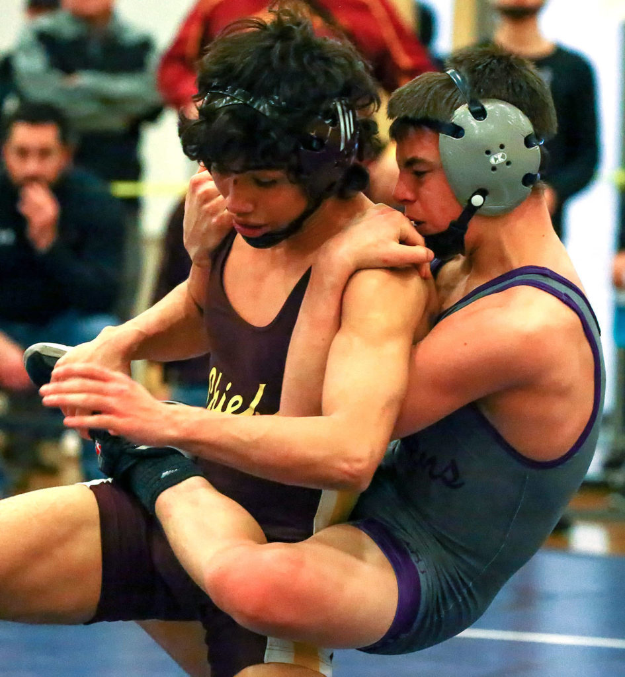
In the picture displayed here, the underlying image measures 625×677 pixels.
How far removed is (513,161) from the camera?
5187 millimetres

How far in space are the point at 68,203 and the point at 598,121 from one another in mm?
2333

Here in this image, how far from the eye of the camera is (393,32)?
30.4 feet

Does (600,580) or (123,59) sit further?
(123,59)

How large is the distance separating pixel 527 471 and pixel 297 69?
3.07 feet

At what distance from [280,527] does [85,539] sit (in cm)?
40

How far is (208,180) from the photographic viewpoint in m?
5.88

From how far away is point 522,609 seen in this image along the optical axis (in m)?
8.66

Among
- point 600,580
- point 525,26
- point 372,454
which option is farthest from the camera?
point 525,26

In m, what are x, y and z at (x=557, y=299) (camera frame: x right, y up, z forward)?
(0.49, 0.08, 5.16)

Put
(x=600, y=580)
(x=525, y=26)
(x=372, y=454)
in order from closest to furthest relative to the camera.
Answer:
(x=372, y=454) < (x=600, y=580) < (x=525, y=26)

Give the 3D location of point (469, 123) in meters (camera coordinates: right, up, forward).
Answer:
(0.31, 0.43, 5.17)

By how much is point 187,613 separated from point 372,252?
3.14 ft

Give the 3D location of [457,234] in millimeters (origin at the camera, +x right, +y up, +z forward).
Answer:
(297, 214, 5320)

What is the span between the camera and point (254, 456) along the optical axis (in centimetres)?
482

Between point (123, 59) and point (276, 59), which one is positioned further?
point (123, 59)

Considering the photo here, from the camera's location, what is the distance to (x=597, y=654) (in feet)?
25.2

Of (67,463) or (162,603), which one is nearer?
(162,603)

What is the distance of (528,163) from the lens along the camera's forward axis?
5.22 meters

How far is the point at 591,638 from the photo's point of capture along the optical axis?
8008 mm

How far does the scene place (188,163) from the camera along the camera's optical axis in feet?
54.2

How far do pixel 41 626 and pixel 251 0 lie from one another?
264 cm

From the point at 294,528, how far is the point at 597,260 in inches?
425
